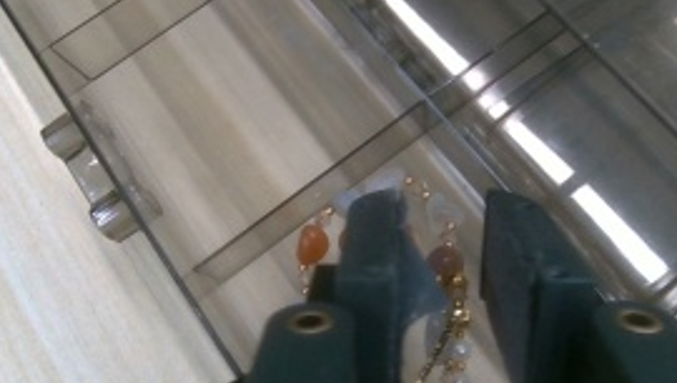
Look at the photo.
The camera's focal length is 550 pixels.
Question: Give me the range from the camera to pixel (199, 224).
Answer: 17.1 centimetres or so.

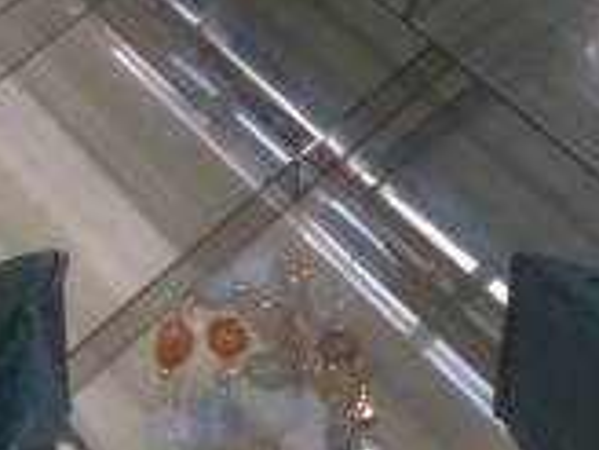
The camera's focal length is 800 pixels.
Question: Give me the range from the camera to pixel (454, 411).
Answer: 19.0 centimetres or so.

